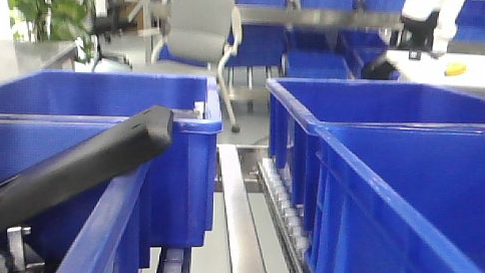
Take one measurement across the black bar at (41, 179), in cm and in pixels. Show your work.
Actual span ≈ 4.1 cm
Edges: (34, 165), (55, 205)
Span in the image = √((55 - 34)² + (205 - 165)²) = 45 px
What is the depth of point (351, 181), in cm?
43.2
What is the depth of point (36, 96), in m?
0.857
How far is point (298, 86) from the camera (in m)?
0.929
